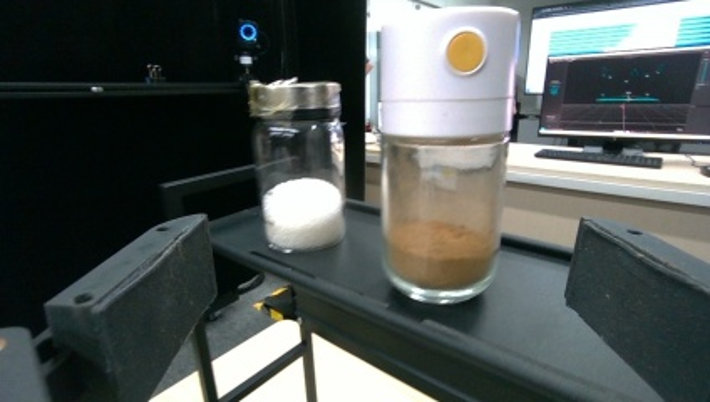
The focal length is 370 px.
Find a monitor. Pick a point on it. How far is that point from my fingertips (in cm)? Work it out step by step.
Where the fingertips would meet: at (383, 222), depth: about 11.2 cm
Monitor: at (625, 96), depth: about 151.6 cm
Forward = object depth - fingertip depth = 151.6 - 11.2 = 140.4 cm
Right of the fingertips: about 112.9 cm
Down from the fingertips: about -44.5 cm
Straight-line distance = sqrt(forward^2 + right^2 + down^2) = sqrt(140.4^2 + 112.9^2 + (-44.5)^2) = 185.6 cm
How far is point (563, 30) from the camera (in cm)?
309.8
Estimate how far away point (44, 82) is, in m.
0.96
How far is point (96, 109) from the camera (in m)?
1.07
